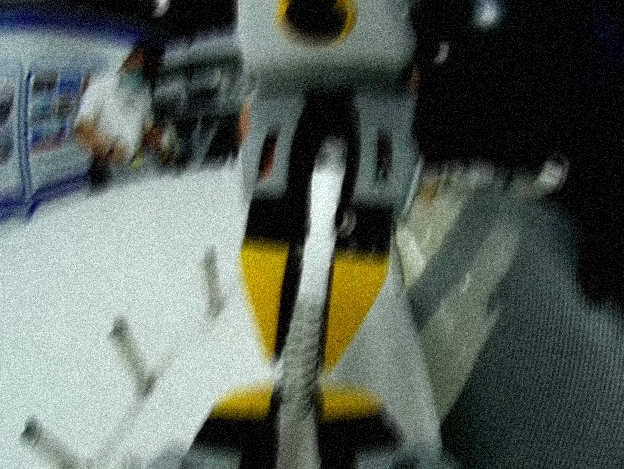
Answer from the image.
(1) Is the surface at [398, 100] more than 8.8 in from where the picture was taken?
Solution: no
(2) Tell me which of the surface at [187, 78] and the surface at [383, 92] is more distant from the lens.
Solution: the surface at [187, 78]
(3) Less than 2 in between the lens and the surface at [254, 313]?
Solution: no
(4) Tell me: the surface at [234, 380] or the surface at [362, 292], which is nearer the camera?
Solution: the surface at [362, 292]
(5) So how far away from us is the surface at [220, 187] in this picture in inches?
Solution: approx. 32 in
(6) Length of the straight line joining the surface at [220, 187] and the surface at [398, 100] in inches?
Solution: approx. 31 in
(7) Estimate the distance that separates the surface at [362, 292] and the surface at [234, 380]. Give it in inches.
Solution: approx. 5 in
